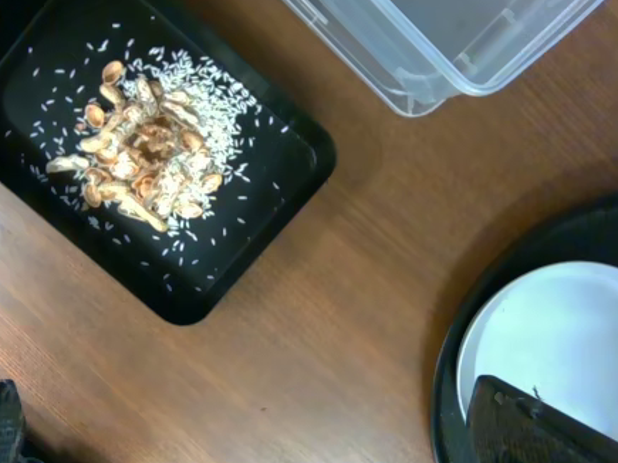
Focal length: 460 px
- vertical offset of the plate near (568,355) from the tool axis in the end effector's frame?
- down: 18.5 cm
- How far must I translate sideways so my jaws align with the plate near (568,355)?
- right: 27.0 cm
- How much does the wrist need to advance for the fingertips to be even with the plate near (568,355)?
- 23.5 cm
